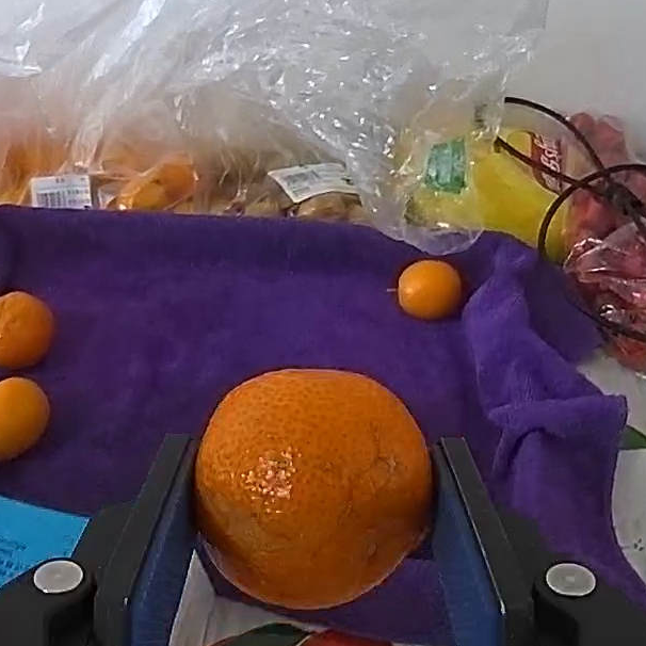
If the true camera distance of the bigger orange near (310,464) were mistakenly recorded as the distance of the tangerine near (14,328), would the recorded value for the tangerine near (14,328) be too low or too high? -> too low
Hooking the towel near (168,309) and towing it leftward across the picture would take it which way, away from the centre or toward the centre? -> away from the centre
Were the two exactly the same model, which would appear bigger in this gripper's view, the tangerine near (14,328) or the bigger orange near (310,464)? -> the bigger orange
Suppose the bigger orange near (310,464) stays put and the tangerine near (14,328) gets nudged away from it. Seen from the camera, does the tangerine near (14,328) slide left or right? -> left
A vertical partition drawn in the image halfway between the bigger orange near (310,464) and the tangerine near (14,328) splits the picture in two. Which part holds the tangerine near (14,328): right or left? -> left
